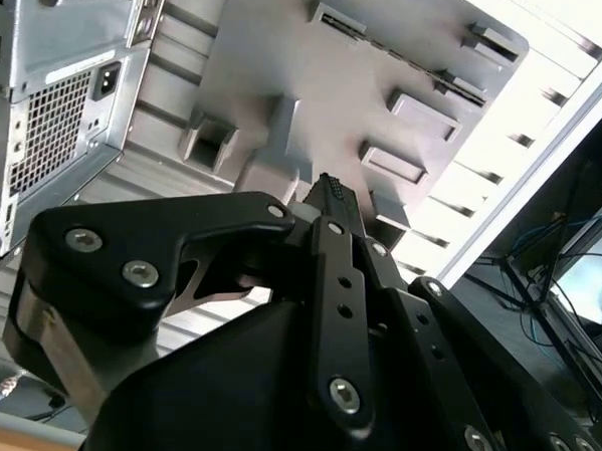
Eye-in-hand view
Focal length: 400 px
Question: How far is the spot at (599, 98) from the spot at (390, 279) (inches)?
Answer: ~12.7 in

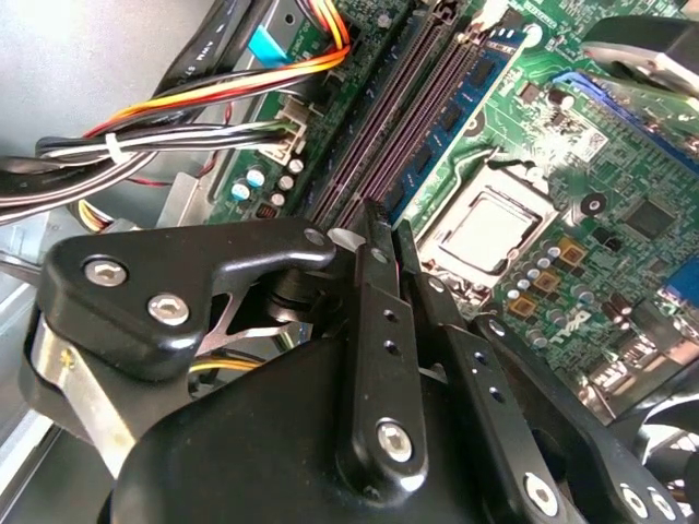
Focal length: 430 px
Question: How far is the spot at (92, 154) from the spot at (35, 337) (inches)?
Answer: ~3.0 in

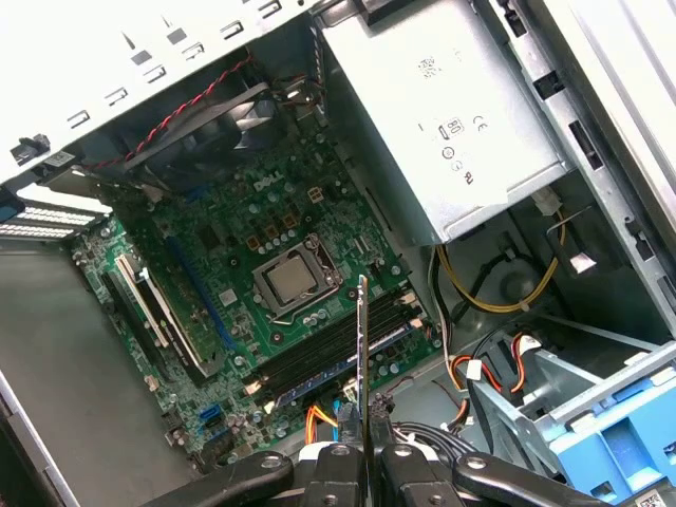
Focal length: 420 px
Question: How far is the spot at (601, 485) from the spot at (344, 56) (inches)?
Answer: ~10.2 in

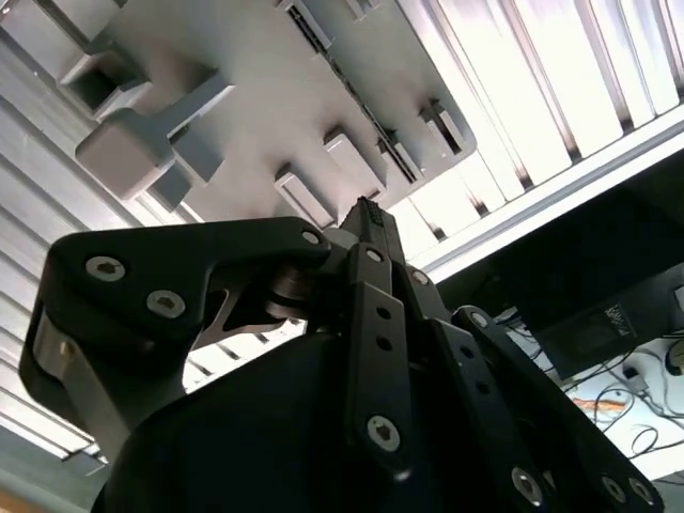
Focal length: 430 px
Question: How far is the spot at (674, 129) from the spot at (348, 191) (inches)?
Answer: ~9.7 in

